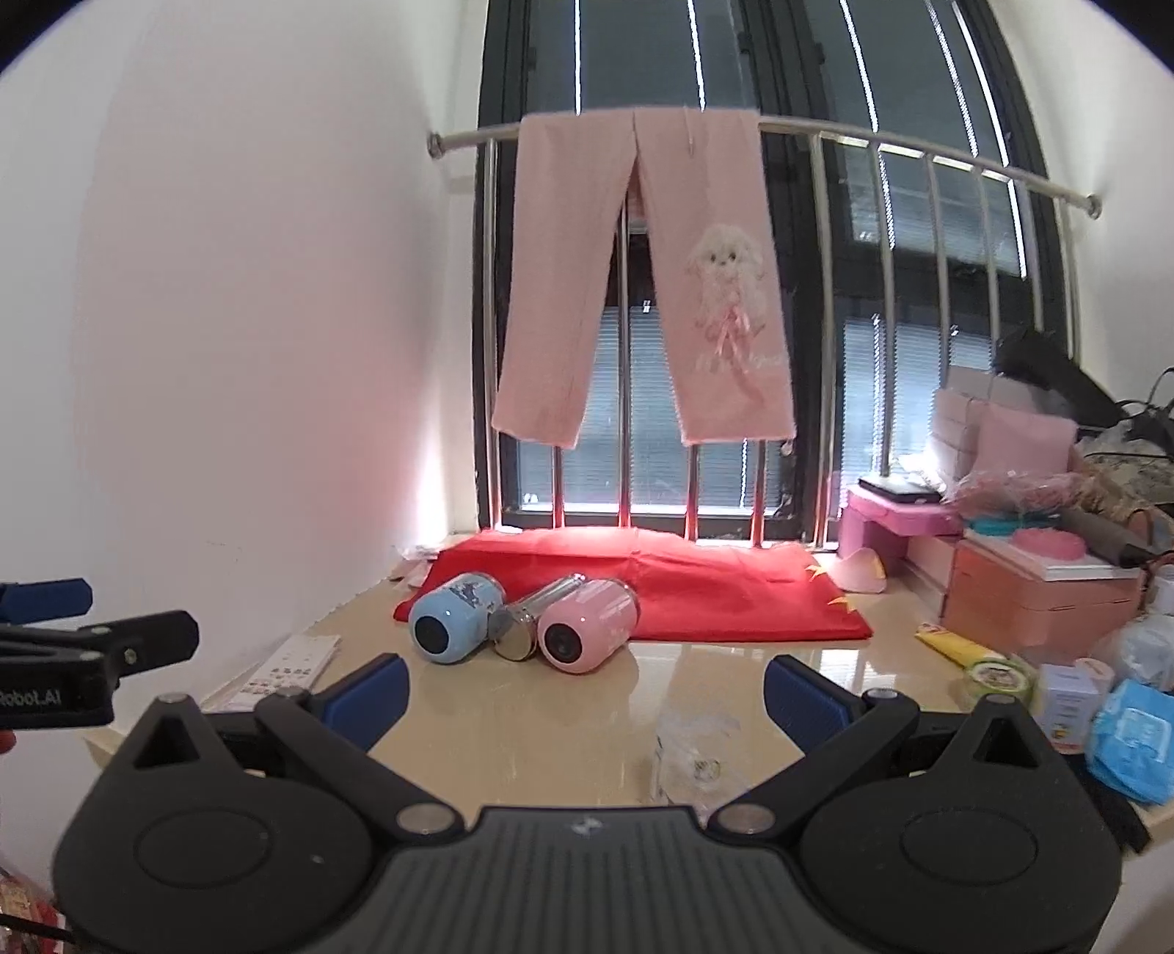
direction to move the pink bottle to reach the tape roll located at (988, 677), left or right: right
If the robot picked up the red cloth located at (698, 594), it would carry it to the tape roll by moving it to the right in the frame.
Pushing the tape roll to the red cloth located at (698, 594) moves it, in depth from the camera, farther
